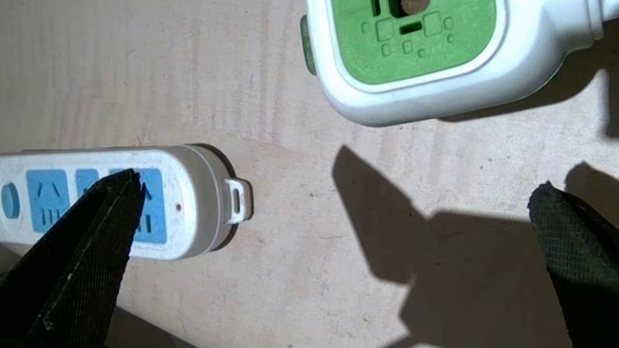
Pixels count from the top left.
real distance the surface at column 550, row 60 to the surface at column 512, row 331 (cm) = 11.2
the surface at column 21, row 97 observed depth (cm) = 32.1
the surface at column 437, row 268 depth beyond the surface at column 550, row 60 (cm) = 8.6
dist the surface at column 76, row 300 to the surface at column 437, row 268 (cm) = 14.5
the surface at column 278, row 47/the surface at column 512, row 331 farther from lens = surface at column 278, row 47
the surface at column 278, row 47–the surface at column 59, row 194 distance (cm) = 13.7
